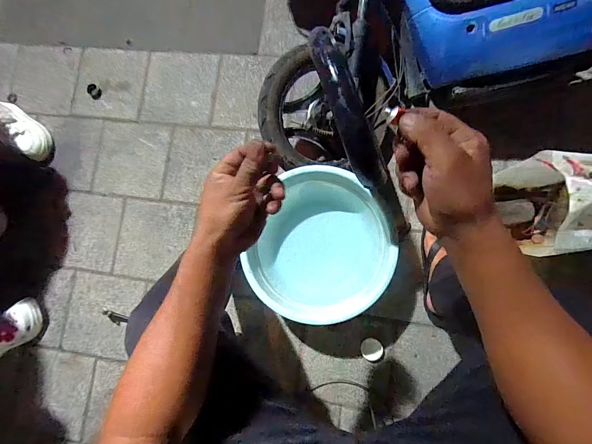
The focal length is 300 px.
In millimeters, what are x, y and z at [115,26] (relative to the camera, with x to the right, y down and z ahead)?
(-676, -730, 1115)

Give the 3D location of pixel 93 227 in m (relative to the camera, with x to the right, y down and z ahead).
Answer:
(-0.641, 0.018, 0.942)

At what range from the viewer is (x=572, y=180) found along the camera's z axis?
0.531 m

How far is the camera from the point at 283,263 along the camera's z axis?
0.850 m

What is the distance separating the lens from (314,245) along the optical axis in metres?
0.864

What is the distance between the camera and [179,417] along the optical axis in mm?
331

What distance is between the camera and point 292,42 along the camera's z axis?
0.931 metres

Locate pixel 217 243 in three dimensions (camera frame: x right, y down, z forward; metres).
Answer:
(-0.090, 0.025, 0.339)

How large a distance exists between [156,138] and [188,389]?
83.5 cm

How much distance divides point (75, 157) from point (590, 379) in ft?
4.106

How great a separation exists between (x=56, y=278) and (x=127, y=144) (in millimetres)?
466

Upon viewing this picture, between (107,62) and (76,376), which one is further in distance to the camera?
(107,62)

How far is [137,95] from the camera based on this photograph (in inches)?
38.59

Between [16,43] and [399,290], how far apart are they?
61.63 inches

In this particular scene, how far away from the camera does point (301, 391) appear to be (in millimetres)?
825

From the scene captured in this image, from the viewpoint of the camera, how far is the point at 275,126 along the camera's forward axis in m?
0.741

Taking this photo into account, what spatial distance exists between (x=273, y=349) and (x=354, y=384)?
24.2cm

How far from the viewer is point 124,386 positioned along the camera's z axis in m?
0.323

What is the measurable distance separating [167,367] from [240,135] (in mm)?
741

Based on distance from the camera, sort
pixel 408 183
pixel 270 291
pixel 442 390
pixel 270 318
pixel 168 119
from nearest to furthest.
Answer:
pixel 408 183 < pixel 442 390 < pixel 270 291 < pixel 270 318 < pixel 168 119

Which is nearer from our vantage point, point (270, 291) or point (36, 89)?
point (270, 291)

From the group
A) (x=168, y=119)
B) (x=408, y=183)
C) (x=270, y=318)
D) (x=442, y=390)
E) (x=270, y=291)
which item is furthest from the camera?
(x=168, y=119)

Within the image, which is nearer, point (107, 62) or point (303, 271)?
point (303, 271)
